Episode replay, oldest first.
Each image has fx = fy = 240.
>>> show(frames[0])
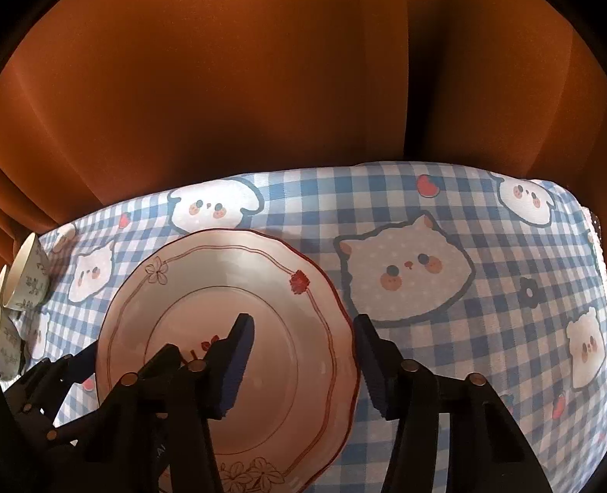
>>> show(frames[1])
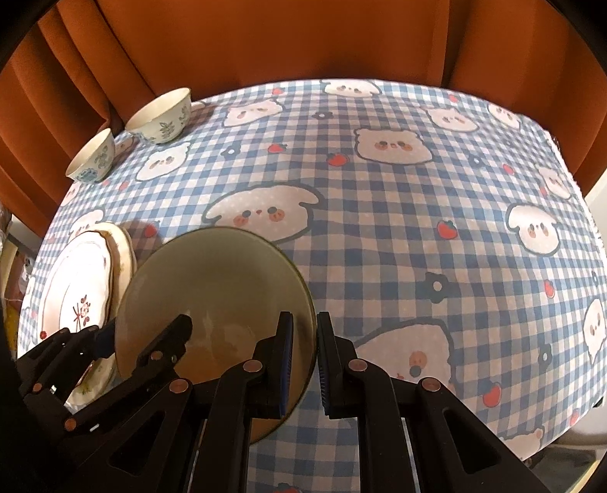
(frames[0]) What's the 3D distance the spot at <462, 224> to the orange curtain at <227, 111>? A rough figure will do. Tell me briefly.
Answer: approx 22 centimetres
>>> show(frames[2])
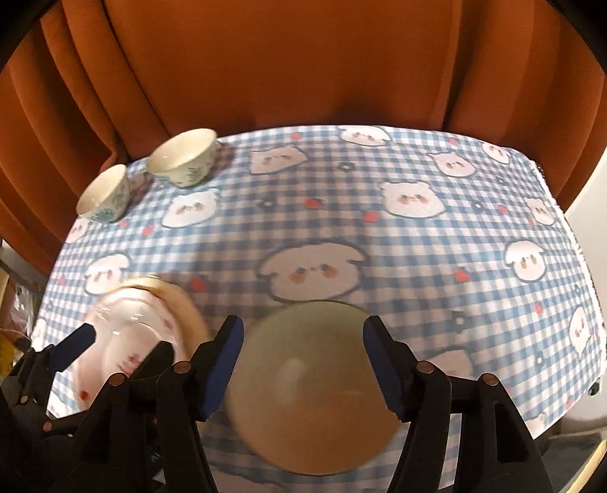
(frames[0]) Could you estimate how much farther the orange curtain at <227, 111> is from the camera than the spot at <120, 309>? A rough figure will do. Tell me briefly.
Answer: Roughly 4 centimetres farther from the camera.
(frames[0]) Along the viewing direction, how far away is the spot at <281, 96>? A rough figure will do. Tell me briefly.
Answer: Maybe 16 centimetres.
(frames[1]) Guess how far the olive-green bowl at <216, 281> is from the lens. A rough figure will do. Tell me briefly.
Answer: Roughly 15 centimetres.
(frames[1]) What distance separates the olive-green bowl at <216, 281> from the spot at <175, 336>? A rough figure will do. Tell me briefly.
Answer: 5 centimetres
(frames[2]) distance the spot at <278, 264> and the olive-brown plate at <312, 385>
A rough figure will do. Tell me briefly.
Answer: Roughly 15 centimetres in a straight line.
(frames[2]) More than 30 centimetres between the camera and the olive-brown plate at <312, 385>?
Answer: nope
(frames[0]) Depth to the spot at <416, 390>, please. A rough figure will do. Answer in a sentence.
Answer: I'd estimate 6 centimetres.
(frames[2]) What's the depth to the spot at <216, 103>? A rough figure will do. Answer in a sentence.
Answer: Its depth is about 39 centimetres.
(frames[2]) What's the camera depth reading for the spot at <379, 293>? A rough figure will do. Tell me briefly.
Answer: Close to 24 centimetres.
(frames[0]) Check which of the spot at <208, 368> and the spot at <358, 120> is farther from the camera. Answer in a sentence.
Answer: I'd go with the spot at <358, 120>.
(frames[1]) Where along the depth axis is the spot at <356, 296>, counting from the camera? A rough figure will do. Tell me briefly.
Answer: Close to 18 centimetres.
